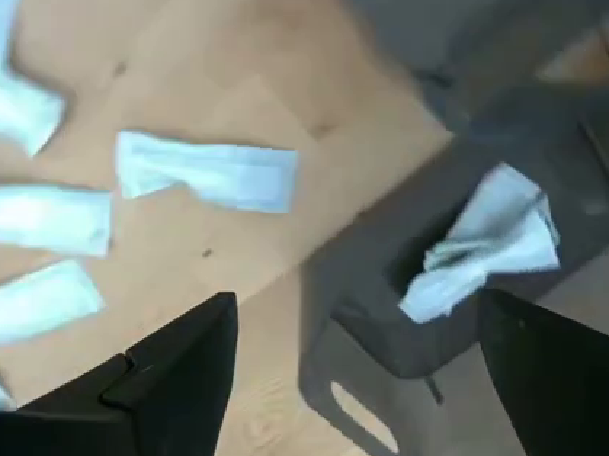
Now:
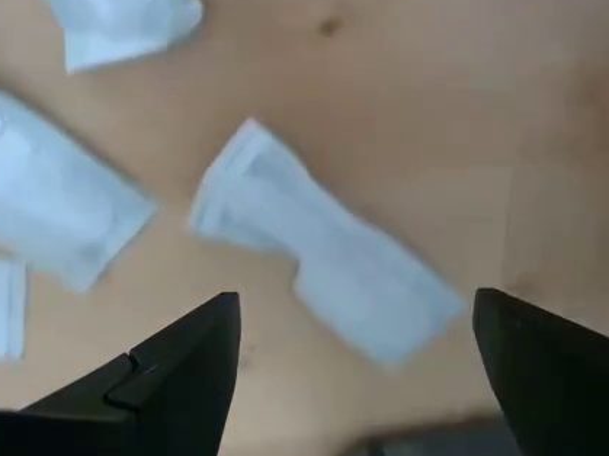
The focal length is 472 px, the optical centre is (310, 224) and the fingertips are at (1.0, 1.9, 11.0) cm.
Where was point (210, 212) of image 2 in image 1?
[131, 184]
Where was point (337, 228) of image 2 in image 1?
[192, 155]
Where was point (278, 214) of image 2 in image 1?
[160, 165]
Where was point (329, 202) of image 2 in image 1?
[179, 146]
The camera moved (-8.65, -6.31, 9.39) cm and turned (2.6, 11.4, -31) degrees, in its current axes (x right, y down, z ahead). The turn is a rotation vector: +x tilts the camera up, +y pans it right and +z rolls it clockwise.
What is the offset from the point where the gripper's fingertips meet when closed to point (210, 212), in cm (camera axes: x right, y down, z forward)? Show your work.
Same point in image 1: (131, 184)
Lens distortion: small
Without the rotation = (131, 184) rotated by (-2.6, -11.4, 31) degrees = (67, 82)
Disparity in x = 67 - 210 = -143 px
Pixels from centre = 67 - 310 = -243 px
Depth = (focal length * move right - pixels from centre * move ahead) / disparity = (472 * (-8.65) - (-243) * 9.39) / (-143) = (-4082.8 - (-2281.77)) / (-143) = -1801.03 / (-143) = 12.6 cm
Right of the camera = (x - centre x) * depth / focal length = (210 - 310) * 12.6 / 472 = -2.7 cm
Down from the camera = (y - centre y) * depth / focal length = (212 - 224) * 12.6 / 472 = -0.3 cm
Offset = (right, down, depth) - fingertips = (-2.7, -0.3, 12.6) - (1.0, 1.9, 11.0) = (-3.7, -2.2, 1.6) cm
Between the fingers? no
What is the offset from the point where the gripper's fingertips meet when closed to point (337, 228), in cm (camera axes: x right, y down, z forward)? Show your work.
Same point in image 1: (192, 155)
Lens distortion: small
Without the rotation = (192, 155) rotated by (-2.6, -11.4, 31) degrees = (143, 93)
Disparity in x = 143 - 337 = -194 px
Pixels from centre = 143 - 310 = -167 px
Depth = (focal length * move right - pixels from centre * move ahead) / disparity = (472 * (-8.65) - (-167) * 9.39) / (-194) = (-4082.8 - (-1568.13)) / (-194) = -2514.67 / (-194) = 13.0 cm
Right of the camera = (x - centre x) * depth / focal length = (337 - 310) * 13.0 / 472 = 0.7 cm
Down from the camera = (y - centre y) * depth / focal length = (228 - 224) * 13.0 / 472 = 0.1 cm
Offset = (right, down, depth) - fingertips = (0.7, 0.1, 13.0) - (1.0, 1.9, 11.0) = (-0.3, -1.8, 2.0) cm
Between the fingers? no
